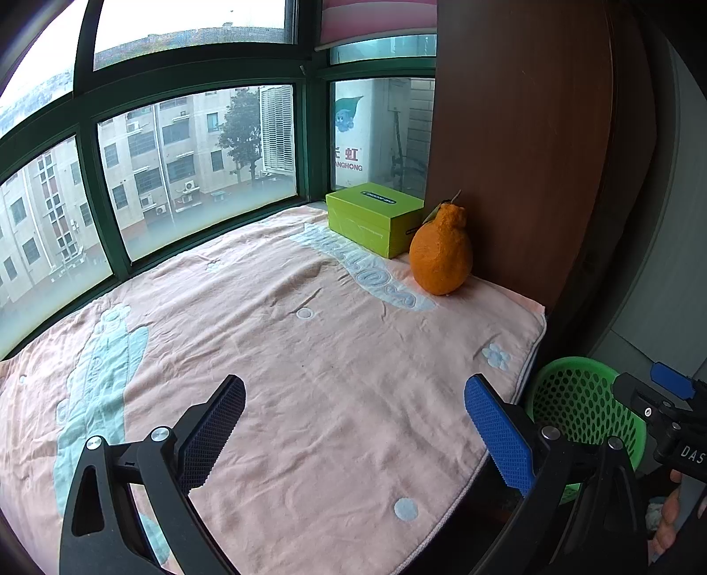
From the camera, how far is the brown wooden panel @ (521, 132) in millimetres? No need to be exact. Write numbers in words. two hundred ninety-three millimetres
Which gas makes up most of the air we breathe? Nitrogen makes up most of the air, at about 78 percent.
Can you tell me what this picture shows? A gripper reaches over a pale pink blanket by a window, with a green box and an orange fruit near the corner and apartment-style buildings outside.
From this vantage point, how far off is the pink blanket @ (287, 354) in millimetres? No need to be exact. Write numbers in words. three hundred forty-eight millimetres
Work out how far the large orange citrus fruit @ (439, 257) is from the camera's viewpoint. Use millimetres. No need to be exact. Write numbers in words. three hundred ninety-three millimetres
